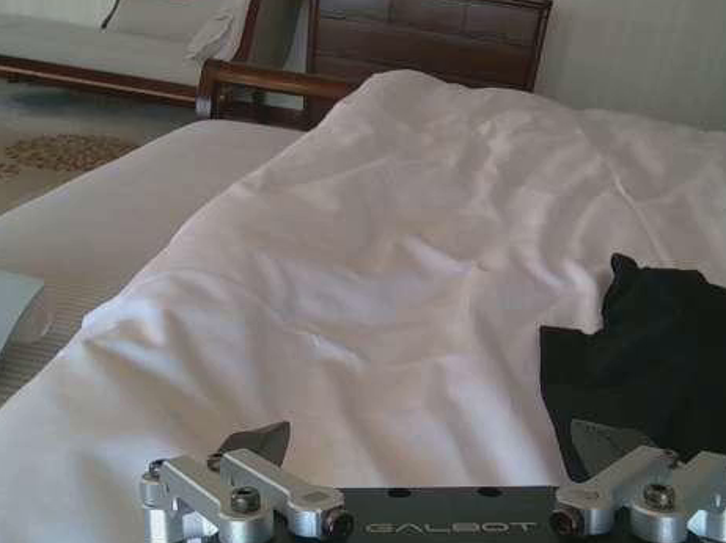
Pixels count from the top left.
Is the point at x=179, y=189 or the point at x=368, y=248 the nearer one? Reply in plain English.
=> From the camera's viewpoint, the closer of the point at x=179, y=189 and the point at x=368, y=248 is the point at x=368, y=248.
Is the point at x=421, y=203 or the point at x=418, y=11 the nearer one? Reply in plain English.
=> From the camera's viewpoint, the closer of the point at x=421, y=203 and the point at x=418, y=11 is the point at x=421, y=203.
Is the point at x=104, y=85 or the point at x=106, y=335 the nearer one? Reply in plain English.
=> From the camera's viewpoint, the closer of the point at x=104, y=85 and the point at x=106, y=335 is the point at x=106, y=335.
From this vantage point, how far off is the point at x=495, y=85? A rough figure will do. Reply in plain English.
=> The camera's distance to the point at x=495, y=85 comes out to 304 cm.
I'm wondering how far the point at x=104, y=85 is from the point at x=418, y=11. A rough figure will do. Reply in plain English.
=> distance from the point at x=418, y=11 to the point at x=104, y=85 is roughly 154 cm
